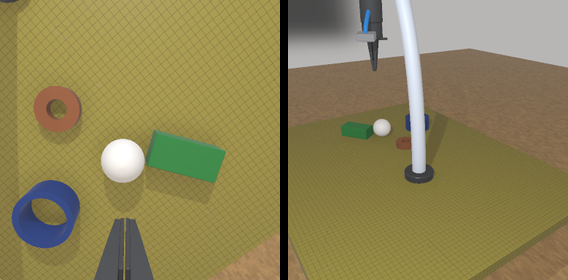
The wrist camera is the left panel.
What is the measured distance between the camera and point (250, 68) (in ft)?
1.183

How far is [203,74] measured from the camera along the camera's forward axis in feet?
1.177

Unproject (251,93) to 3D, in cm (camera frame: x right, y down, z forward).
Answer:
(17.8, -7.4, 36.9)

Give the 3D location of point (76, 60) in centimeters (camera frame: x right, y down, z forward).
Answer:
(-10.0, -12.5, 34.4)

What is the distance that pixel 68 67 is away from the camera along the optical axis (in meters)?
0.345

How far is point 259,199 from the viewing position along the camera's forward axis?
40.6 centimetres

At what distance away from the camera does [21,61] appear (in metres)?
0.340

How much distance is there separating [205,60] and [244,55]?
0.200ft

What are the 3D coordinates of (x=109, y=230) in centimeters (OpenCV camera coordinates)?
(-5.7, 16.6, 40.5)

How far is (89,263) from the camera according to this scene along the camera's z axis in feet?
1.366

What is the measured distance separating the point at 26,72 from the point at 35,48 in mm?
40

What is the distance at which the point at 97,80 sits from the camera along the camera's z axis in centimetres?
35.2

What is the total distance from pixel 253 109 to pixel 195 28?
159 mm

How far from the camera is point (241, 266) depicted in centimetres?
114.1

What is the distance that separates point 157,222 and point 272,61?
1.064 feet

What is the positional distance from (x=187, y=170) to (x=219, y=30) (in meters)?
0.219

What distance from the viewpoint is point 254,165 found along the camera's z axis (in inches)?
15.49

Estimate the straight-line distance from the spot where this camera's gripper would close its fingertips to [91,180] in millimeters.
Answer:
276

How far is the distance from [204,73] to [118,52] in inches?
5.46
